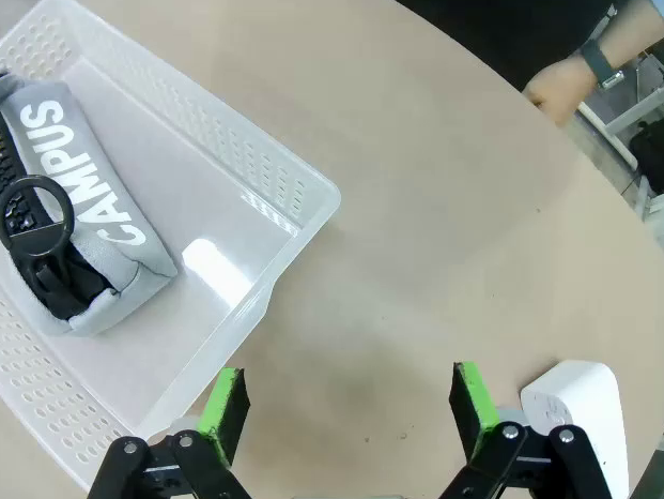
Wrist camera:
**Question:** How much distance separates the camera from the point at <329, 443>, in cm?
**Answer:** ~24.0 cm

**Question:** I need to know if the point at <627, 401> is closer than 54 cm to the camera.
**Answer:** yes

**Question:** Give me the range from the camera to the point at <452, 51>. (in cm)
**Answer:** ~31.8 cm

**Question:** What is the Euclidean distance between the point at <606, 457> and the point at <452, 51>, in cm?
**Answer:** ~36.0 cm

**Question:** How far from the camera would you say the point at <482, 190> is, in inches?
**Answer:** ~11.5 in

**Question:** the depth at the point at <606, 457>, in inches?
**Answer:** ~7.5 in

